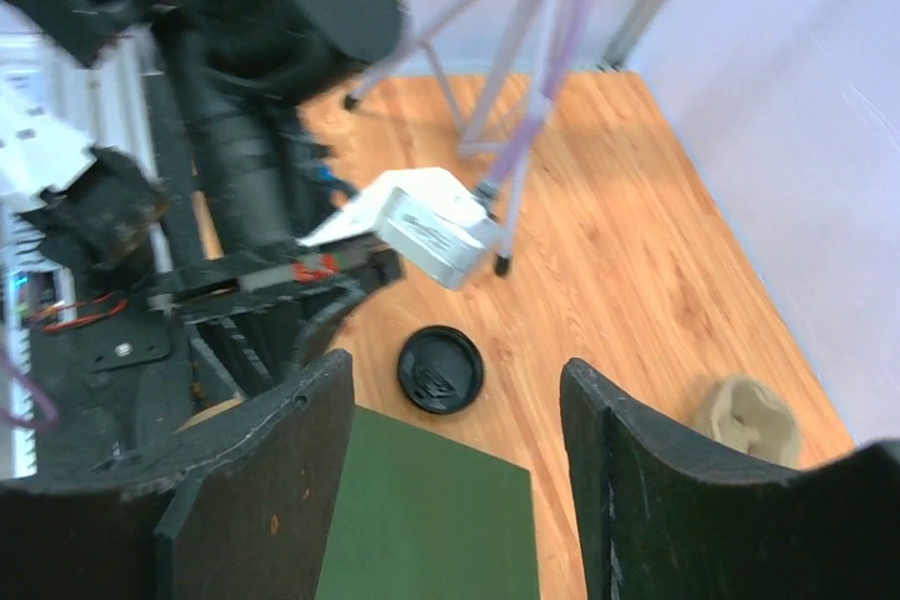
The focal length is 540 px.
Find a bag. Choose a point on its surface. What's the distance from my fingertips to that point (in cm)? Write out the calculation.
Where the fingertips would meet: at (455, 362), depth: about 14.9 cm
Bag: at (765, 419), depth: about 59.5 cm
Forward = object depth - fingertip depth = 59.5 - 14.9 = 44.6 cm
Right of the fingertips: about 32.8 cm
Down from the fingertips: about 11.9 cm
Distance = sqrt(forward^2 + right^2 + down^2) = sqrt(44.6^2 + 32.8^2 + 11.9^2) = 56.6 cm
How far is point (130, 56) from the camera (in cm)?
62.1
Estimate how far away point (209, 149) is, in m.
0.229
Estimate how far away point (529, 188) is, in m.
0.718
